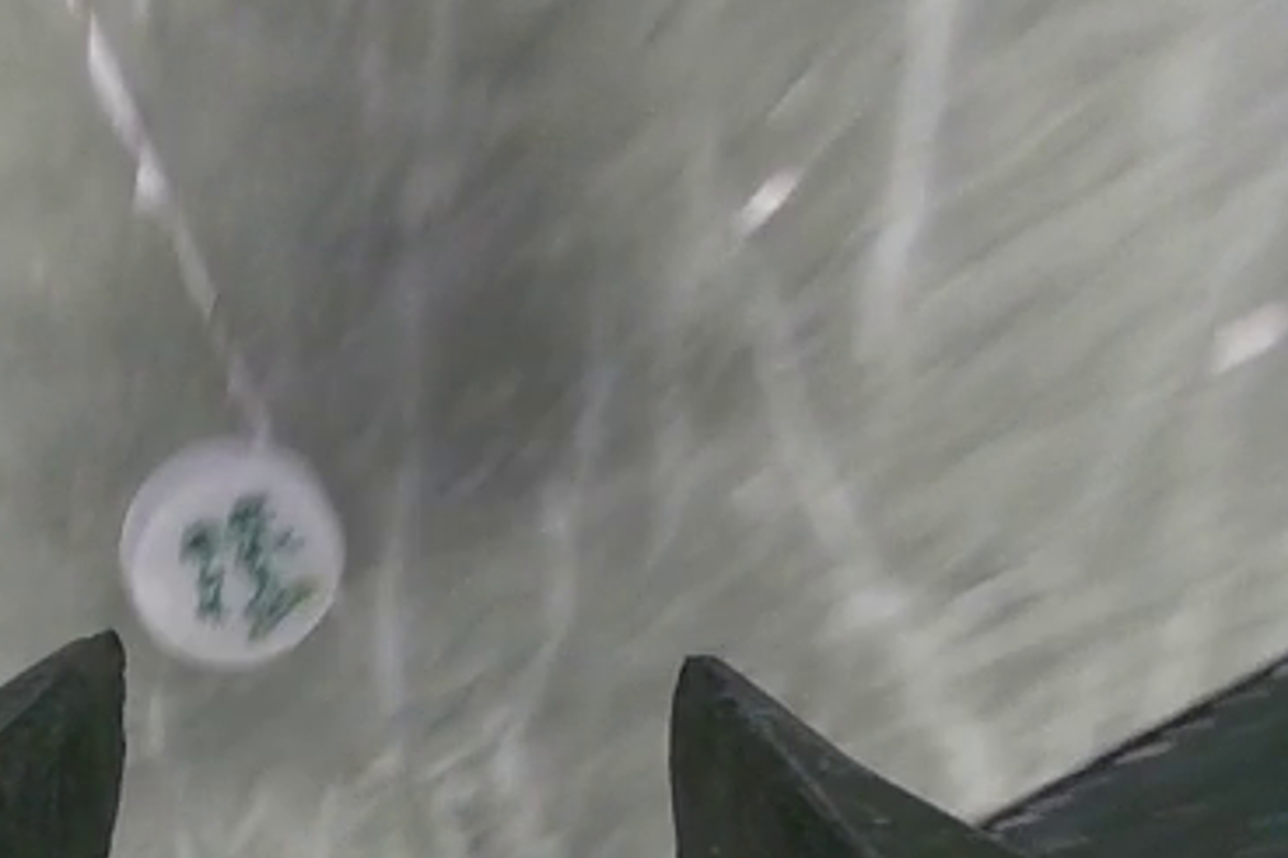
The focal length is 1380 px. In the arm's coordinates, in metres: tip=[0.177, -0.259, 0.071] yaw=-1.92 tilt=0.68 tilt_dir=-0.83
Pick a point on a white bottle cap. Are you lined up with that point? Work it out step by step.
White bottle cap: at (229, 548)
Where the gripper would land if lowered straight down: (278, 525)
Offset right in the image ≈ -0.006 m
Offset up in the image ≈ -0.003 m
Image right, in the arm's axes = (cos(yaw), sin(yaw)) = (cos(-1.92), sin(-1.92)) = (-0.342, -0.940)
Image up, in the arm's axes = (-sin(yaw), cos(yaw)) = (0.940, -0.342)
Move = offset right × image right + offset up × image up = -0.006 × (-0.342, -0.940) + (-0.003) × (0.940, -0.342) = (-0.001, 0.007) m
New position = tip + move = (0.177, -0.259) + (-0.001, 0.007) = (0.176, -0.252) m
Distance to move = √((-0.001)² + 0.007²) = 0.007 m
Lined up (within 0.02 m)? 0.007 < 0.02, so yes
